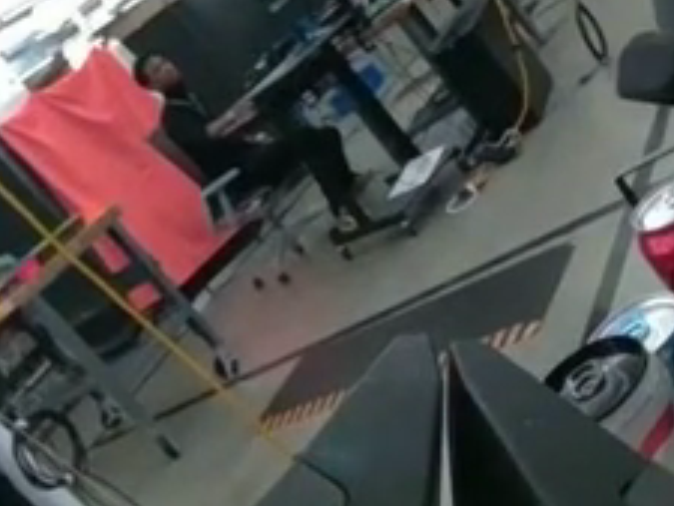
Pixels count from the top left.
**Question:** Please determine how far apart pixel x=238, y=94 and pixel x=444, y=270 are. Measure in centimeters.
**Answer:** 143 centimeters

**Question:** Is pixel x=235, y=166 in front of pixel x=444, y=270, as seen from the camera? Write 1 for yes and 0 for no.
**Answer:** 0

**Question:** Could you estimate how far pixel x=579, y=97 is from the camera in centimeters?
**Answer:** 438 centimeters

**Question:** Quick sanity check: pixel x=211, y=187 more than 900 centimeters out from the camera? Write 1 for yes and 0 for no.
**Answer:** 0

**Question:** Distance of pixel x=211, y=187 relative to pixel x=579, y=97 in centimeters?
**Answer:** 192 centimeters

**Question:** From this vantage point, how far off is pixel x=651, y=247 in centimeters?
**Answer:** 53 centimeters

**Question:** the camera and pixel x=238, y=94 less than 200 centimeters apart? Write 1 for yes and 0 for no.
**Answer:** 0

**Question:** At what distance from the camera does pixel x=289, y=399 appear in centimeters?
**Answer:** 386 centimeters

